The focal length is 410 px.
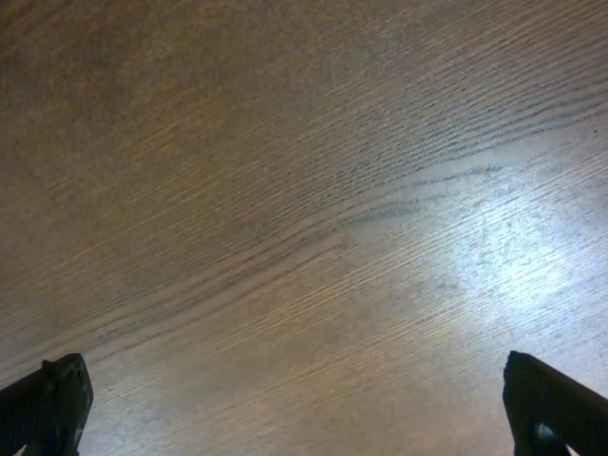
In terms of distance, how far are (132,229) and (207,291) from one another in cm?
5.6

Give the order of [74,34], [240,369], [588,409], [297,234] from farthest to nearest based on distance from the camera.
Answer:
[240,369]
[297,234]
[74,34]
[588,409]

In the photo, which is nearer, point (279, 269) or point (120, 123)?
point (120, 123)

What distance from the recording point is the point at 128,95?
19.9 centimetres

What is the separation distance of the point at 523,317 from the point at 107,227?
10.43 inches

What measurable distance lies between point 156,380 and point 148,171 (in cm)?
13.9

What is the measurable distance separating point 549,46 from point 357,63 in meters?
0.099

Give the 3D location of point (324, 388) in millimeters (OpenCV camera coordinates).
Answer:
(14, 109, 279)

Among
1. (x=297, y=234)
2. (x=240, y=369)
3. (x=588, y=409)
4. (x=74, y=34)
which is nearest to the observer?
(x=588, y=409)

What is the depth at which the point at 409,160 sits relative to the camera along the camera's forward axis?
227 mm

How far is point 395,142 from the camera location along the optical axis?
8.75 inches

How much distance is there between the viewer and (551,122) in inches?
8.95

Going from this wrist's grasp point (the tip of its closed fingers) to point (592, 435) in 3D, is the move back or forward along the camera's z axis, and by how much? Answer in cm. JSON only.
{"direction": "back", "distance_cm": 2.5}

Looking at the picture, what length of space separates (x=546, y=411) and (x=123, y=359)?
241 mm

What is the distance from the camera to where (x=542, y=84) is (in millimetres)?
219

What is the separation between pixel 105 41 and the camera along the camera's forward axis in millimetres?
189

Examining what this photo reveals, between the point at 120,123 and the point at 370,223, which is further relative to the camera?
the point at 370,223

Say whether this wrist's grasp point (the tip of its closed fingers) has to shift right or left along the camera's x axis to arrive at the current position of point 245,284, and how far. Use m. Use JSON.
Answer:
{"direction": "left", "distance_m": 0.031}

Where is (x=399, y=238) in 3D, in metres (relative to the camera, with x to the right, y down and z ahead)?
(0.056, 0.006, 0.244)

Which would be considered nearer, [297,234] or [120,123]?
[120,123]

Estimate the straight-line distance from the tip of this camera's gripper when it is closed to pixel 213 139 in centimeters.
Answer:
14.8

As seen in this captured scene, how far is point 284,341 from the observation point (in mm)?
262

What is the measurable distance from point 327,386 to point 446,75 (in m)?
0.206

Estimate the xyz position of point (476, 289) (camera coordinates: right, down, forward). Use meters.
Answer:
(0.109, 0.039, 0.263)

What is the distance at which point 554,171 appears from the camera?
0.238 metres

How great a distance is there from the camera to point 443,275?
0.256 meters

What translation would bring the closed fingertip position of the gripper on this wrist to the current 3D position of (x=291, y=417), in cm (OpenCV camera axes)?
(-0.5, 9.8, 19.1)
